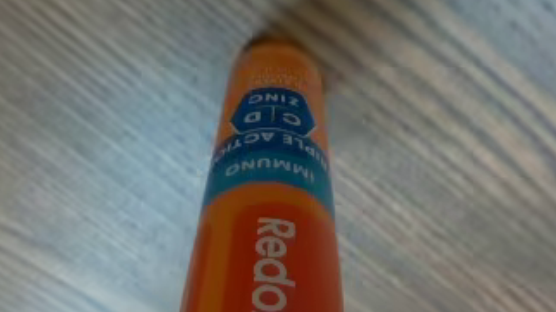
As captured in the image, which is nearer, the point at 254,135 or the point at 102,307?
the point at 254,135

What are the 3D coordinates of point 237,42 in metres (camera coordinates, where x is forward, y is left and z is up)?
(0.163, 0.012, 0.033)

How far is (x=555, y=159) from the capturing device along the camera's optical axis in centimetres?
16.7

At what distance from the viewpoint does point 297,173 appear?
10.7cm

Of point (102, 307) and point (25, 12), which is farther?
point (102, 307)

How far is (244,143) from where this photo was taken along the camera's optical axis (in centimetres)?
11.5

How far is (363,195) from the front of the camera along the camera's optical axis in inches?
7.22

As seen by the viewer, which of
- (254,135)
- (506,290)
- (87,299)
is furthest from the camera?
(87,299)

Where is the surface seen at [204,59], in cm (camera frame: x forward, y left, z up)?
(16.8, 2.2, 2.9)

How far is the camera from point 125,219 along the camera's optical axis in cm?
20.4

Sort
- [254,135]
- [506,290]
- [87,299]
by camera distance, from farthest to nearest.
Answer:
[87,299]
[506,290]
[254,135]

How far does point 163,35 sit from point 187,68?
0.039ft

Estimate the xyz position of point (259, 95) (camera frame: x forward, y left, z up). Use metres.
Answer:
(0.130, 0.004, 0.014)

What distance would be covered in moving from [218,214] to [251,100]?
3.7 centimetres

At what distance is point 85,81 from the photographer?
17.8 centimetres

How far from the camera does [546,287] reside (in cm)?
19.1

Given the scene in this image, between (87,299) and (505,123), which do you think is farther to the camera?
(87,299)

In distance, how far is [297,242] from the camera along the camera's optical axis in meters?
0.093

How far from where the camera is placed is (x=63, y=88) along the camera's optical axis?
0.591ft

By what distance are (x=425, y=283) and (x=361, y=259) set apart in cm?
2.4

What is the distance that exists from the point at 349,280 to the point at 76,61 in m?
0.119

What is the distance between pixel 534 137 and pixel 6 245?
19.7 centimetres

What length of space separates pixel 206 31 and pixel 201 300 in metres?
0.099
